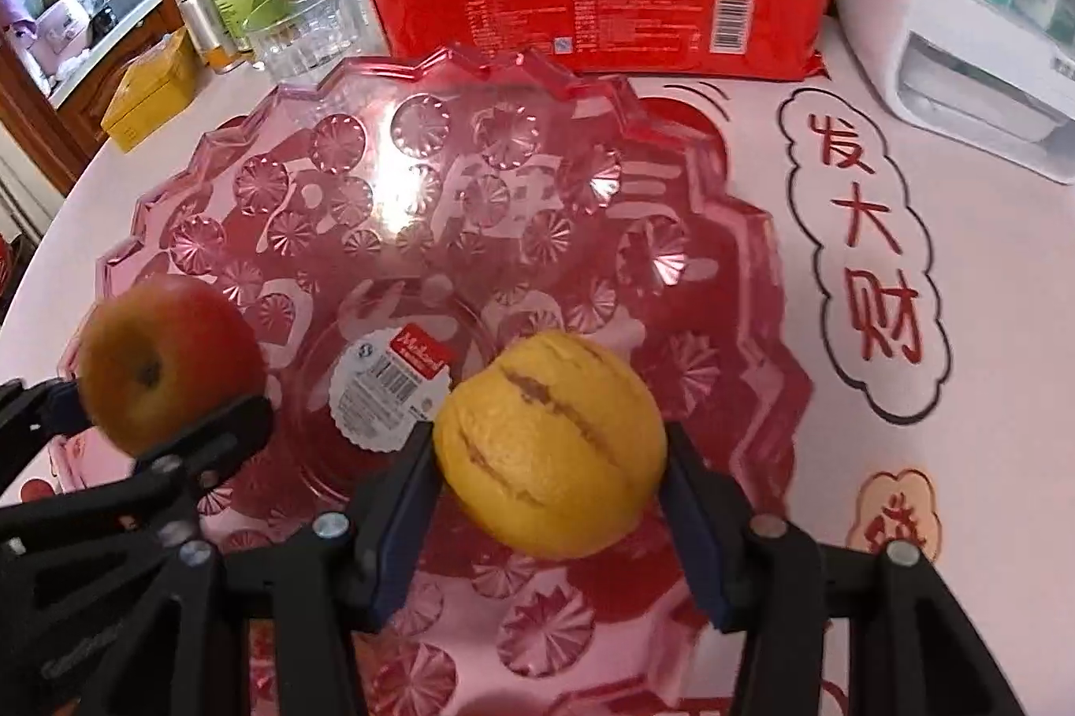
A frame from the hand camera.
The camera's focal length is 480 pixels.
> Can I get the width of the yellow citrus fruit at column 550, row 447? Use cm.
~4.8 centimeters
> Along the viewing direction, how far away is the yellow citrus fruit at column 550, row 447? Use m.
~0.090 meters
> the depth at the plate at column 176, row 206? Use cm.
~17.7 centimeters
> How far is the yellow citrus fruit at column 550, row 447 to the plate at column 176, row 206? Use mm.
~213 millimeters
